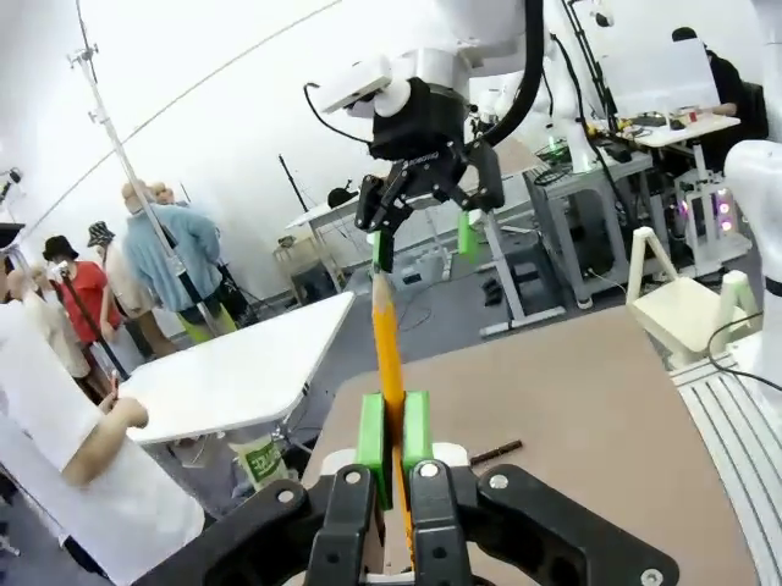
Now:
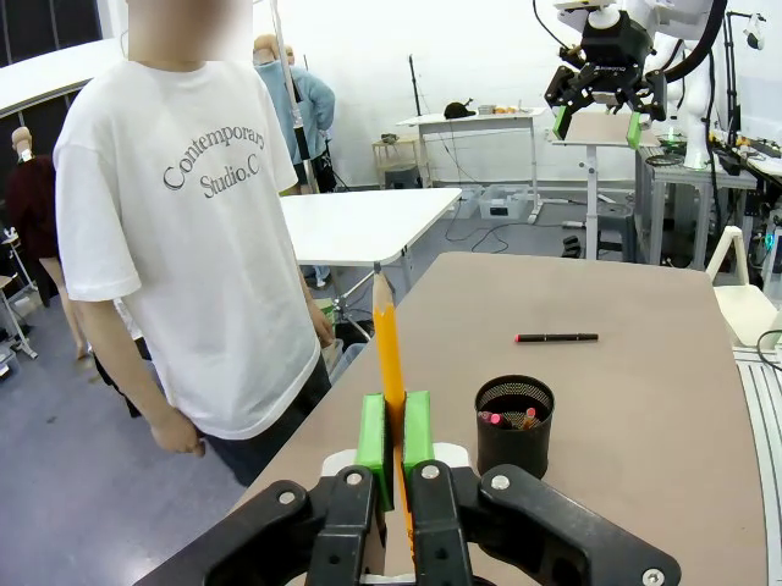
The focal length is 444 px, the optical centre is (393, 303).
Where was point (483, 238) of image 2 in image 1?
[405, 312]
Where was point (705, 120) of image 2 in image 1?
[579, 119]
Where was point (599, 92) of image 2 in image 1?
[414, 197]
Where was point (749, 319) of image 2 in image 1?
[691, 322]
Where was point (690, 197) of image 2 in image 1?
[591, 197]
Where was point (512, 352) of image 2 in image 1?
hidden
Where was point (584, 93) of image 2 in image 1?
[398, 204]
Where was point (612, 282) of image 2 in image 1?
[525, 360]
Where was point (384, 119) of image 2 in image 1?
[275, 222]
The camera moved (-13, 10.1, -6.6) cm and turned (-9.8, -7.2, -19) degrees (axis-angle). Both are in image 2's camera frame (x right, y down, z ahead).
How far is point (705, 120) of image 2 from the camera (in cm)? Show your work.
In image 1: (579, 119)
Lens distortion: too large to triangulate
Depth ≈ 172.9 cm
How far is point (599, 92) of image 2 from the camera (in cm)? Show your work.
In image 1: (414, 197)
Lens distortion: too large to triangulate
Depth ≈ 44.5 cm
